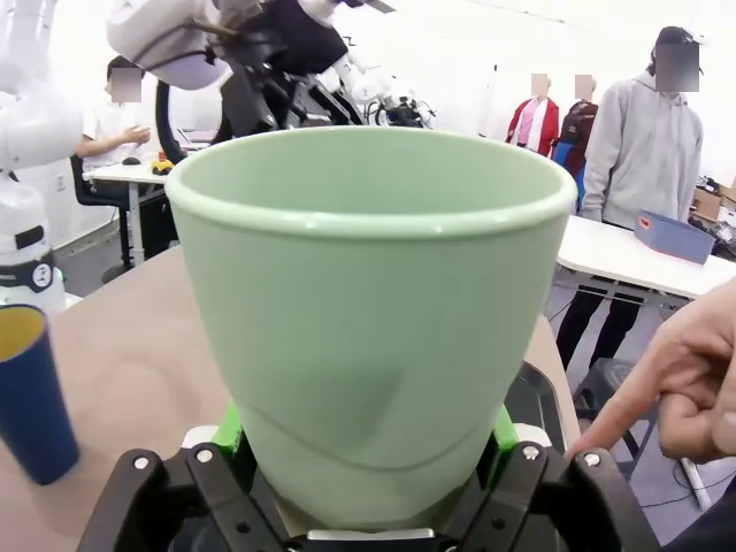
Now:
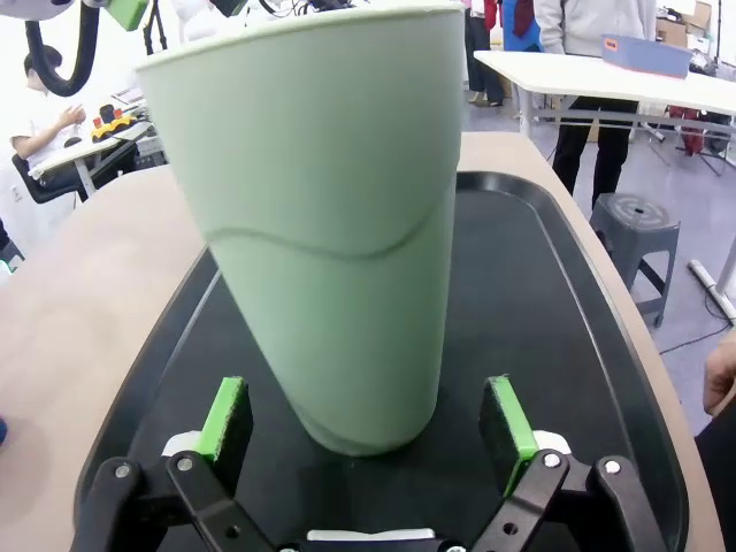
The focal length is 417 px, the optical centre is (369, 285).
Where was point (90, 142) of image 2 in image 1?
[149, 170]
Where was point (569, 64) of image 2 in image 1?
[602, 239]
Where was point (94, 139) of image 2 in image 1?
[155, 171]
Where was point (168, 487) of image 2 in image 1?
on the gripper
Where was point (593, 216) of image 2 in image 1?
[588, 375]
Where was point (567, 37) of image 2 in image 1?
[607, 204]
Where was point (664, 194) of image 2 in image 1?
hidden
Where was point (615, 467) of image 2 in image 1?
on the gripper
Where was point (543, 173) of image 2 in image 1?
[550, 361]
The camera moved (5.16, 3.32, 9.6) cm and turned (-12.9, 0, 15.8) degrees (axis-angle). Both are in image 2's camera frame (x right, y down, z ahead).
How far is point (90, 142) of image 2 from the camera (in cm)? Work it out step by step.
In image 1: (149, 170)
Lens distortion: too large to triangulate
Estimated depth ≈ 146.2 cm
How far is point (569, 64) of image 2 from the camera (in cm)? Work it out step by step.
In image 1: (602, 239)
Lens distortion: too large to triangulate
Estimated depth ≈ 92.8 cm
